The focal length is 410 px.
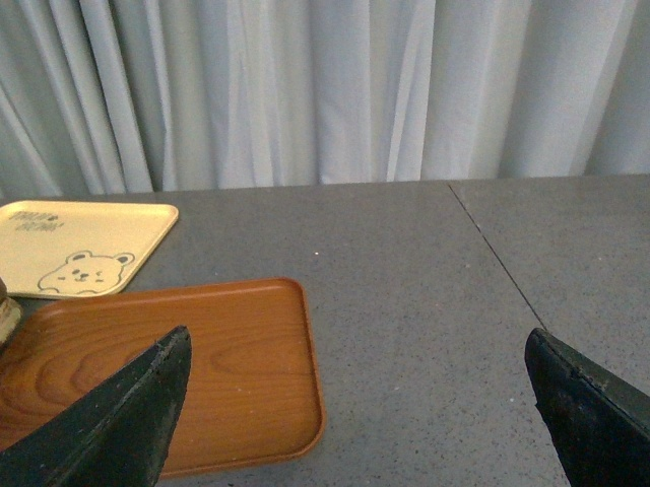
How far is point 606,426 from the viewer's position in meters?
0.07

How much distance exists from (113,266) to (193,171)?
9.91 inches

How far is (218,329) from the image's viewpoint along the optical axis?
0.43 metres

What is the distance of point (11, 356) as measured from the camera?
40.1cm

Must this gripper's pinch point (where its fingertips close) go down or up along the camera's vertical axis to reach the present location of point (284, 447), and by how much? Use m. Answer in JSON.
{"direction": "down", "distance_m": 0.137}

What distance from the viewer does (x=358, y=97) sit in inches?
24.46

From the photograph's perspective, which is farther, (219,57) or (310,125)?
(310,125)

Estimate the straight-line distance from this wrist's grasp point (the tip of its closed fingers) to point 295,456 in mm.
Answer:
254

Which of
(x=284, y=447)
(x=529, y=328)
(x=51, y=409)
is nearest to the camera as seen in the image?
(x=284, y=447)

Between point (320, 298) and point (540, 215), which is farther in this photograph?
point (540, 215)

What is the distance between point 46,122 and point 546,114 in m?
0.83

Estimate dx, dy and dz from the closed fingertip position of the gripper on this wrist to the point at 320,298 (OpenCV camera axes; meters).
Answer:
(-0.014, 0.036, 0.372)

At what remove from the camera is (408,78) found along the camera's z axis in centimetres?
61.0

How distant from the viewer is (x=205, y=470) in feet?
0.99

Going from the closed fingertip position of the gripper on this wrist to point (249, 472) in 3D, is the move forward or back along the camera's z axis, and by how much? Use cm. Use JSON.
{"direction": "forward", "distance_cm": 20.5}

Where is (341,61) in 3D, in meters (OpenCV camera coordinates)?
(0.024, -0.275, 0.591)

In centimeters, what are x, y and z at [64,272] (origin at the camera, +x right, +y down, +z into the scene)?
(-33.9, 3.1, 52.1)

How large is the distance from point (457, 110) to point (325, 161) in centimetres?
23.2

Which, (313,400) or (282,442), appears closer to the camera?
(282,442)

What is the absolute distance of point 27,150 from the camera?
66.2 cm

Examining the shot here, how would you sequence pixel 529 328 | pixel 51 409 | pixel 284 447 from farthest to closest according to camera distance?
pixel 529 328, pixel 51 409, pixel 284 447

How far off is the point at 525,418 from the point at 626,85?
24.95 inches

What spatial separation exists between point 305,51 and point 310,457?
0.56 metres

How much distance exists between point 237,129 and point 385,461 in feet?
1.74

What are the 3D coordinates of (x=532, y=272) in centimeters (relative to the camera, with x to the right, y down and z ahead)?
(26.3, 3.1, 51.0)

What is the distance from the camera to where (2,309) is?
14.71 inches

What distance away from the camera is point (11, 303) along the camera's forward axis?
387 mm
